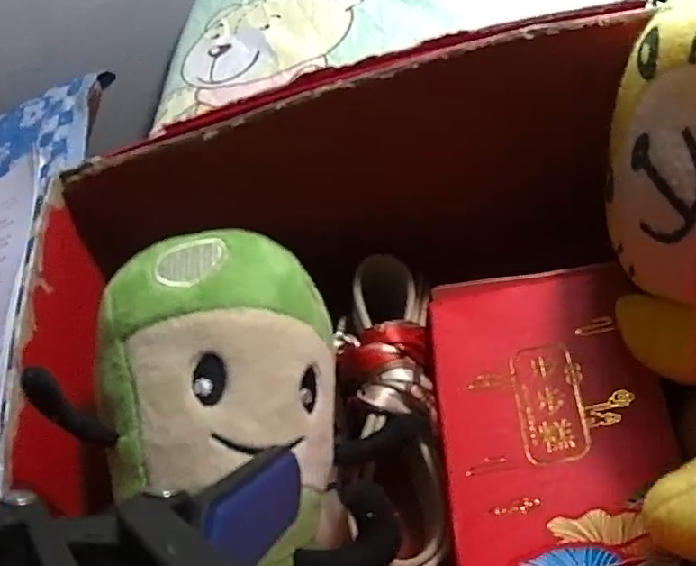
(1) If you stretched a string from pixel 233,79 straight to the bear-print quilted sheet located at 270,26, how long would it be? In centimetres, please. Number only.
Solution: 6.6
(2) How far away does pixel 383,32 sit from the point where this was shot? In centimetres, please. Number only.
Solution: 46.7
(3) Which object, pixel 447,151 or pixel 678,365, has more distance to the camera?
Solution: pixel 447,151
(4) In this picture, how far from the camera is pixel 116,435? In centimetres, please. Number only.
Solution: 17.9
(5) Depth of the bear-print quilted sheet located at 270,26 from the viewer? In centimetres, please. Number only.
Solution: 51.5
(6) I'd like to know the distance between pixel 383,32 and pixel 678,365. In centimetres, please. Number only.
Solution: 35.3
(7) Find the depth of pixel 333,216. In centimetres, please. Number only.
Solution: 27.2
